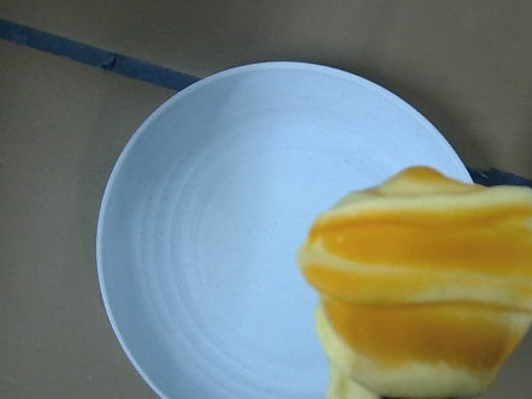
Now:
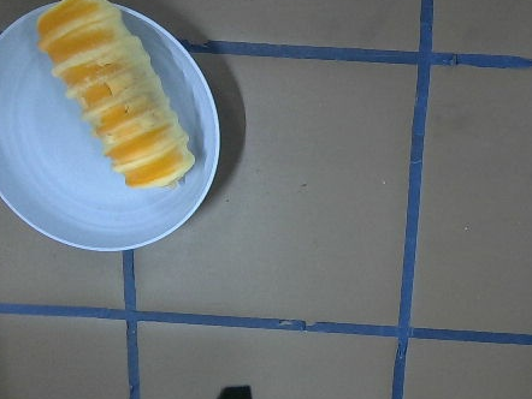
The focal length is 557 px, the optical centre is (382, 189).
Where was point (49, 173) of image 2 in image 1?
[187, 296]
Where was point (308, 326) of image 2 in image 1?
out of view
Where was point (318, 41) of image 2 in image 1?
out of view
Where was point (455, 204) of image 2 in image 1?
out of view
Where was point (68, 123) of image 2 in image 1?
[238, 231]
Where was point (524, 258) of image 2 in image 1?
out of view
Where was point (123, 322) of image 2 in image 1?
out of view
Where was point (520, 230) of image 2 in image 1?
out of view
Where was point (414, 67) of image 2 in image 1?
out of view
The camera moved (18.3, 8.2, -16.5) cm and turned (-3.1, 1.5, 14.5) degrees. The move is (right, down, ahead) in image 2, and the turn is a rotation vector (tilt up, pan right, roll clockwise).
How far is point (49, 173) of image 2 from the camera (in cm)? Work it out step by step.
Same point in image 1: (187, 296)
Lens distortion: small
Without the rotation = (187, 296) rotated by (3.1, -1.5, -14.5) degrees = (202, 313)
Disparity in x = 202 - 49 = 153 px
Pixels from centre = 202 - 382 = -180 px
Depth = (focal length * move right - pixels from centre * move ahead) / disparity = (557 * 18.3 - (-180) * (-16.5)) / 153 = (10193.1 - 2970) / 153 = 7223.1 / 153 = 47.2 cm
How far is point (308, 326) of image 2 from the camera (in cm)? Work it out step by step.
Same point in image 1: out of view, so can't triangulate
Depth ≈ 50.2 cm
